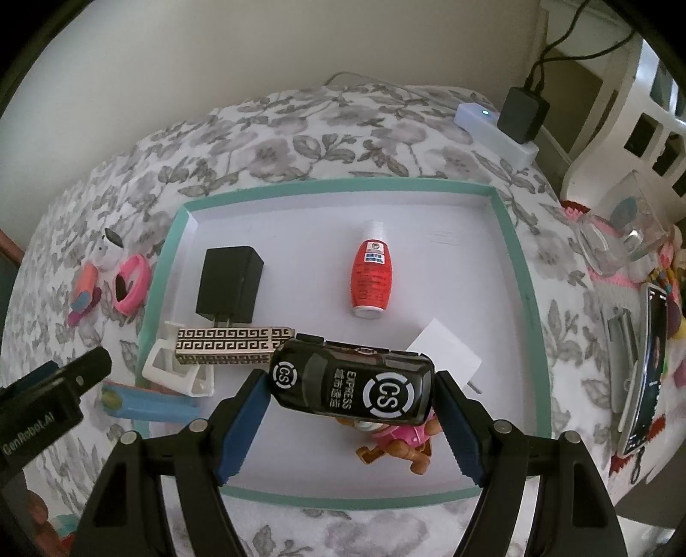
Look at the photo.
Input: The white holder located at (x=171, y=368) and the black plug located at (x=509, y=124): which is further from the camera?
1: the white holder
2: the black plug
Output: 2
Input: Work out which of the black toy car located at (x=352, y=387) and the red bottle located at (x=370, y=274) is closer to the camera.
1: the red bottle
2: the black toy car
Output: 2
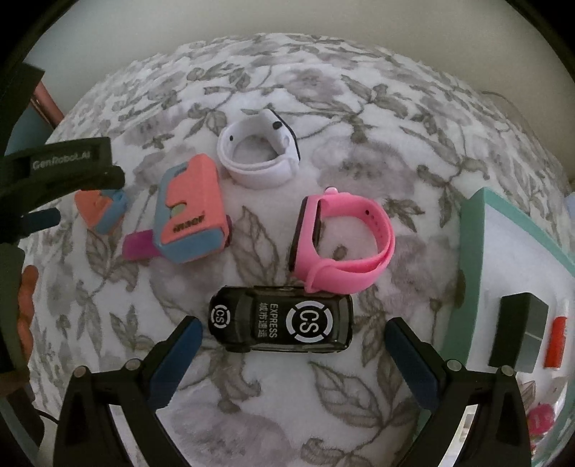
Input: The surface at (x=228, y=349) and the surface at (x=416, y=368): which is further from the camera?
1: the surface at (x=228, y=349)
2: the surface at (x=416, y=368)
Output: 1
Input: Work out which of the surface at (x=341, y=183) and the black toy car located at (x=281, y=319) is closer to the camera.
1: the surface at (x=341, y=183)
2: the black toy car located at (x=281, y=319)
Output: 2
